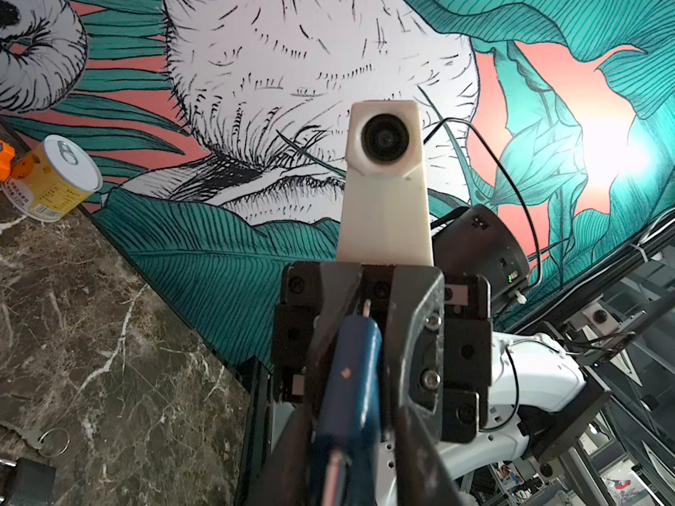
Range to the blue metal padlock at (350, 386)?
9.8 centimeters
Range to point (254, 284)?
69.4 centimeters
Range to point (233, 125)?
59.6 centimeters
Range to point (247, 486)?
53.2 centimeters
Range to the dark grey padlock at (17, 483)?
30.3 centimeters
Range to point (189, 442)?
49.0 centimeters
